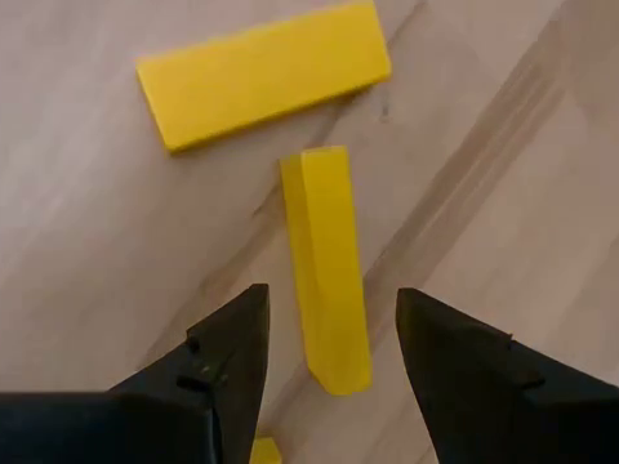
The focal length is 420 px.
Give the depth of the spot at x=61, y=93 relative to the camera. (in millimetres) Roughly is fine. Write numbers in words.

one hundred sixteen millimetres

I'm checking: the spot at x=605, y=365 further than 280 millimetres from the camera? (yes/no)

no

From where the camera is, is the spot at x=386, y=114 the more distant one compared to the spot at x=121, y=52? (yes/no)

yes

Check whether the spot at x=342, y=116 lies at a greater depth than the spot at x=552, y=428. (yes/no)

yes

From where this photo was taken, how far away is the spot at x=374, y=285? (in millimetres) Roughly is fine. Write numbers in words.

one hundred fifty-six millimetres

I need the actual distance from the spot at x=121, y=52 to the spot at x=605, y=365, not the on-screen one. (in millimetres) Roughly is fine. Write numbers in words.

two hundred forty-three millimetres

